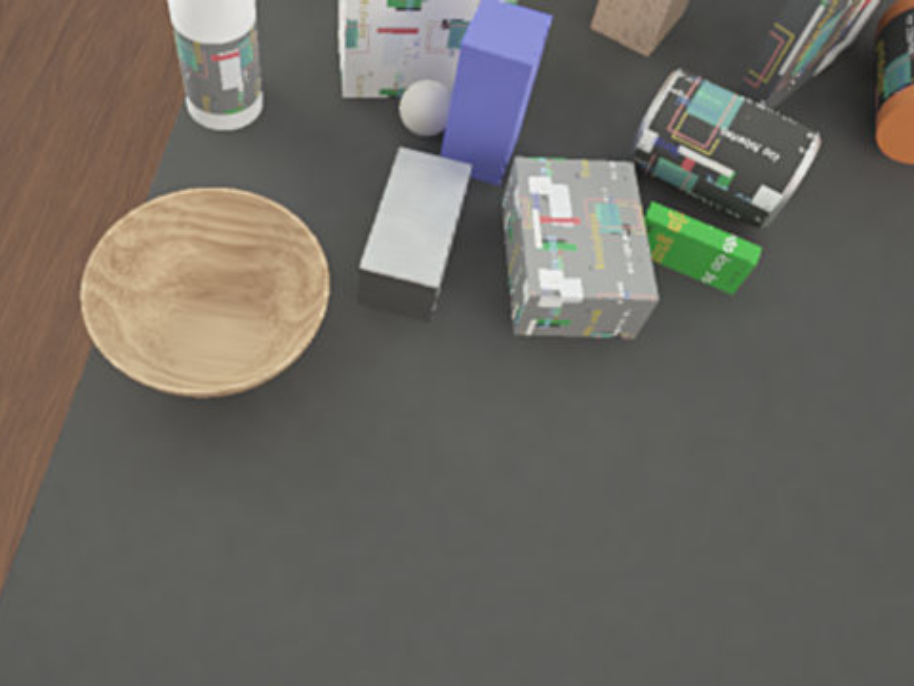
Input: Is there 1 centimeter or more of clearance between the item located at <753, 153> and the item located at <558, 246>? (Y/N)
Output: Y.
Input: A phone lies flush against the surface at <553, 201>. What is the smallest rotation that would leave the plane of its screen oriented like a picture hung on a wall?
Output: 90°.
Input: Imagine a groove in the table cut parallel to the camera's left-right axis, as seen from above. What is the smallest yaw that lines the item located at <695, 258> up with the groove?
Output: 24°.
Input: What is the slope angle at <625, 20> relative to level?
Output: 90°.
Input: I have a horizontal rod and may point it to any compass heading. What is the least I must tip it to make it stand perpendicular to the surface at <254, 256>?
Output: 39°.
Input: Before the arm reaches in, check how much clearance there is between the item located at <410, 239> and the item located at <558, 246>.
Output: 3 centimeters.
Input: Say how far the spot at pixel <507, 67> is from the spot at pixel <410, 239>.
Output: 12 centimeters.
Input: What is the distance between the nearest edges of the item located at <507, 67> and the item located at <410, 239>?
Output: 3 centimeters.
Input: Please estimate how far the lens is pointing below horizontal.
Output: 59°.
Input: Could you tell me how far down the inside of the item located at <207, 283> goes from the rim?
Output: 6 centimeters.
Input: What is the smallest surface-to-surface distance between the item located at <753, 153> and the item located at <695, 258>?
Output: 3 centimeters.
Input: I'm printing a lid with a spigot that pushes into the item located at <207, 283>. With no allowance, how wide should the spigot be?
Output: 14 centimeters.
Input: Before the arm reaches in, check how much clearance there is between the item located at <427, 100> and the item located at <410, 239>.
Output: 4 centimeters.
